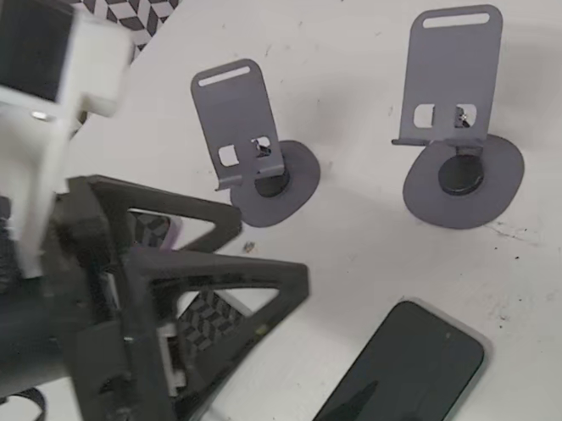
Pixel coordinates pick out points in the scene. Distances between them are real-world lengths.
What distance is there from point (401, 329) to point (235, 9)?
0.454 meters

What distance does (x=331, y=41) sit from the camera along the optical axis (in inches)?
22.99

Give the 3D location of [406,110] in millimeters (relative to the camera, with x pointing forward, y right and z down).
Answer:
(389, 85, -60)

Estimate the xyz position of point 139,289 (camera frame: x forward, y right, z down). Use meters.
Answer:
(0.194, -0.049, 0.027)

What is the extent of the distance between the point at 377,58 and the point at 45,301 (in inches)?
16.29

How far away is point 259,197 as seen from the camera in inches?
19.76

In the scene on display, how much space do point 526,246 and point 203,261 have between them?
0.256m

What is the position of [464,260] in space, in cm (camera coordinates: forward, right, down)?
(39.1, 12.8, 3.4)

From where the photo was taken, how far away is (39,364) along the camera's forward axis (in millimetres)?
212

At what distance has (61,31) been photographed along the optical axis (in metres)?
0.198

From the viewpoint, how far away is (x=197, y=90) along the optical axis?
436 millimetres

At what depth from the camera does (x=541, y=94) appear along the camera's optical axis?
44.7cm

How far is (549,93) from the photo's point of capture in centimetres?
44.3

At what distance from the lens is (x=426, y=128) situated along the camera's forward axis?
1.253ft

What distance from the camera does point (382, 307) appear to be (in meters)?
0.395

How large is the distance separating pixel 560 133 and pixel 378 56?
18.4 cm
